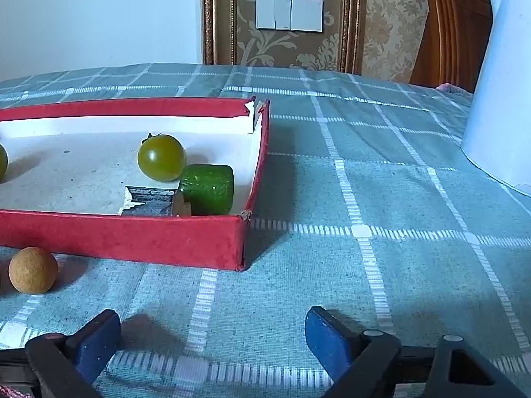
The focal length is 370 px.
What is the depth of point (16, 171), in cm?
29.1
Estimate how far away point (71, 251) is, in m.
0.198
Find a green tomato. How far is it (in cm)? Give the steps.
Position in the image: (161, 153)
Opposite edges: (154, 178), (170, 135)
Apparent size = √((170 − 154)² + (178 − 135)²) = 46 px
Physical size ≈ 3.3 cm
Depth = focal length × physical size ÷ apparent size = 370 × 3.3 ÷ 46 = 26.5 cm
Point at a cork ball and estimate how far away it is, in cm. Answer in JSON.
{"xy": [33, 268], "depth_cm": 16.9}
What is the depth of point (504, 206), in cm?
24.5
